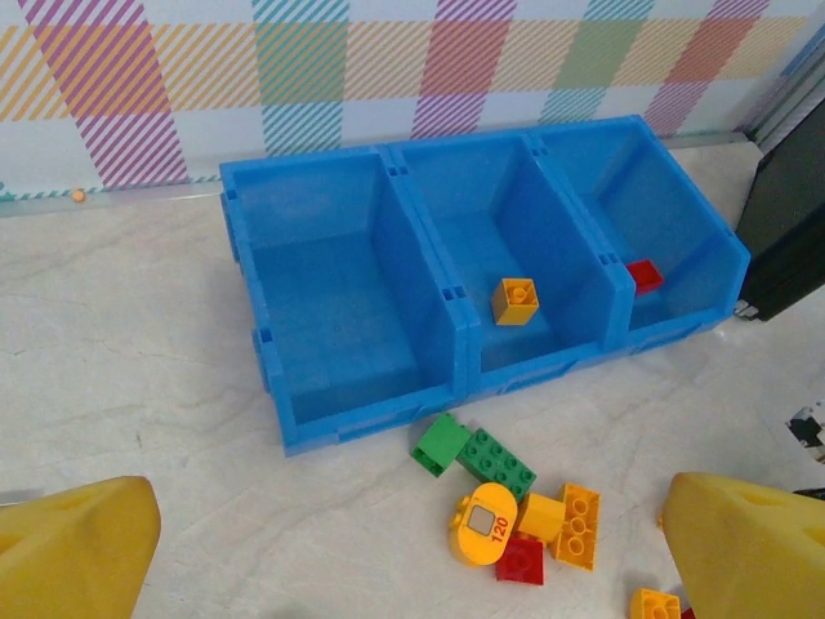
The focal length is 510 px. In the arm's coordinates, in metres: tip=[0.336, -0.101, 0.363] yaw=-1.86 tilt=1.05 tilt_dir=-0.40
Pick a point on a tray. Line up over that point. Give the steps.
Tray: pixel (348, 432)
Where the gripper would land: (327, 609)
Error right in the picture: about 0.008 m
Error up in the picture: about 0.124 m
Picture right, in the arm's axes = (cos(yaw), sin(yaw)) = (cos(-1.86), sin(-1.86)) = (-0.285, -0.958)
Picture up, in the arm's axes = (-sin(yaw), cos(yaw)) = (0.958, -0.285)
Move = error right * picture right + error up * picture up = 0.008 * (-0.285, -0.958) + 0.124 * (0.958, -0.285) = (0.117, -0.043) m
Target = tip + move = (0.336, -0.101) + (0.117, -0.043) = (0.453, -0.144) m
Length of the move = sqrt(0.117^2 + (-0.043)^2) = 0.125 m
Lined up before moving (within 0.02 m)? 0.125 >= 0.02, so no
